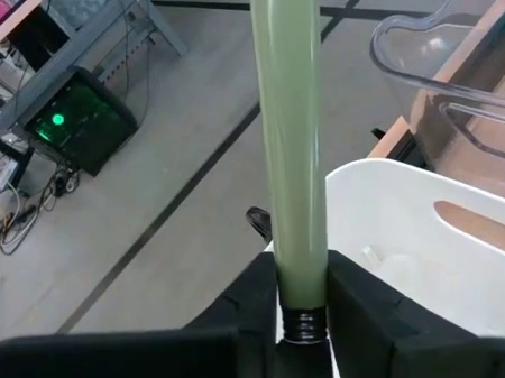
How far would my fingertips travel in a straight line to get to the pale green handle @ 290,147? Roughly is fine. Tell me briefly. The separation between the fingertips and the pale green handle @ 290,147 measures 4 cm.
